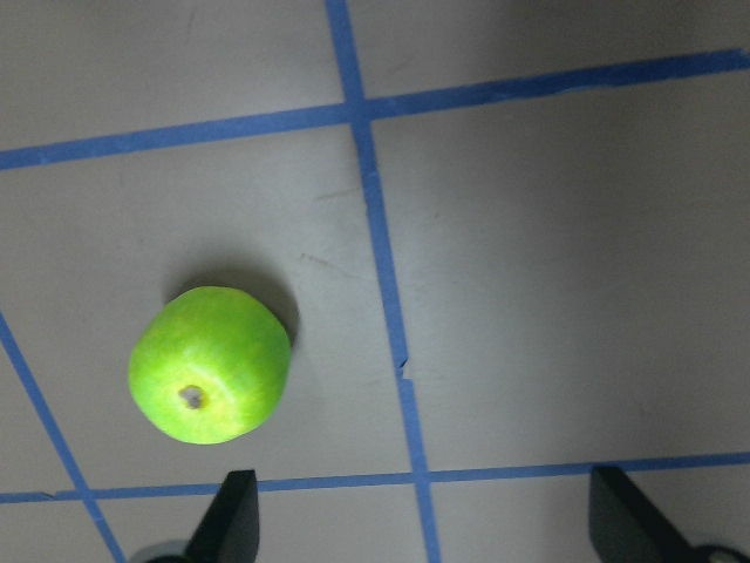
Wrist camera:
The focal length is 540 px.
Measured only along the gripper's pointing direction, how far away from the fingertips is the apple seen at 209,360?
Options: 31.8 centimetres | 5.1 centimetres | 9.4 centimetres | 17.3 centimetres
9.4 centimetres
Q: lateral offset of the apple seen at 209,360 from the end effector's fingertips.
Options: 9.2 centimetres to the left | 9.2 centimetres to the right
9.2 centimetres to the left
